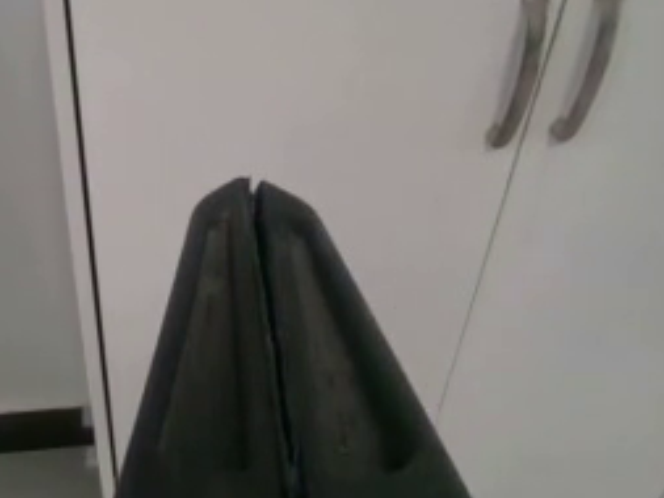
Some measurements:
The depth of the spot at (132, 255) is 55.0 cm.
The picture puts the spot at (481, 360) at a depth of 72.8 cm.
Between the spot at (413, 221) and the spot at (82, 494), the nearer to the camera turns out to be the spot at (413, 221).
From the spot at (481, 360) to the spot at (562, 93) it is 25.3 cm.
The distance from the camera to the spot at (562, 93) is 56.1 cm.
